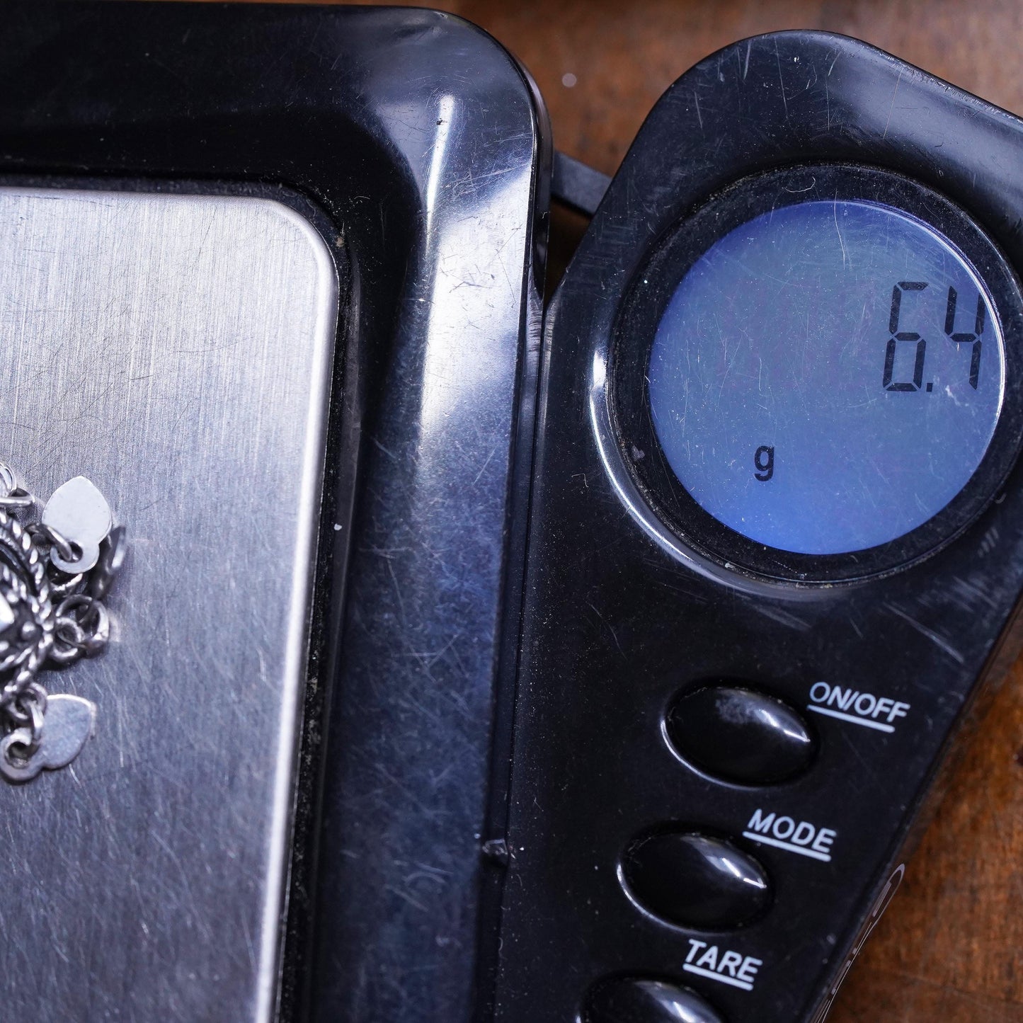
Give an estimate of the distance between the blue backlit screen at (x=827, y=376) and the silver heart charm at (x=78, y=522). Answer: The direct distance between the blue backlit screen at (x=827, y=376) and the silver heart charm at (x=78, y=522) works out to 6.0 centimeters.
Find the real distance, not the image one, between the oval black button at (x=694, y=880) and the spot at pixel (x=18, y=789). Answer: The oval black button at (x=694, y=880) and the spot at pixel (x=18, y=789) sit about 5.3 centimeters from each other.
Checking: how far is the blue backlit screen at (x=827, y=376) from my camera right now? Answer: Looking through the camera, the blue backlit screen at (x=827, y=376) is about 12.4 centimeters away.
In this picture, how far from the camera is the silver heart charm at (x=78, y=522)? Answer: From where the picture was taken, the silver heart charm at (x=78, y=522) is about 12.7 centimeters away.
